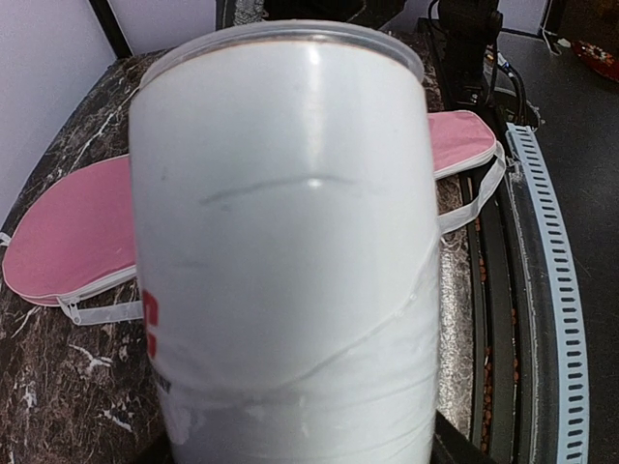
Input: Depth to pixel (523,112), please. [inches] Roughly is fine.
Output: 15 inches
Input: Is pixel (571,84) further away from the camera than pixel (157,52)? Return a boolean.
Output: False
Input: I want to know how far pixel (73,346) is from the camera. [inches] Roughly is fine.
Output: 12 inches
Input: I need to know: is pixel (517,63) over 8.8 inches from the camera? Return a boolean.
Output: True
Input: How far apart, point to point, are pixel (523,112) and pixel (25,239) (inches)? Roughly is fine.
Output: 29 inches
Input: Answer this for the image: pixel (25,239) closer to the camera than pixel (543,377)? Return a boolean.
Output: False
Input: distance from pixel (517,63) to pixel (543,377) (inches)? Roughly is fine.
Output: 20 inches
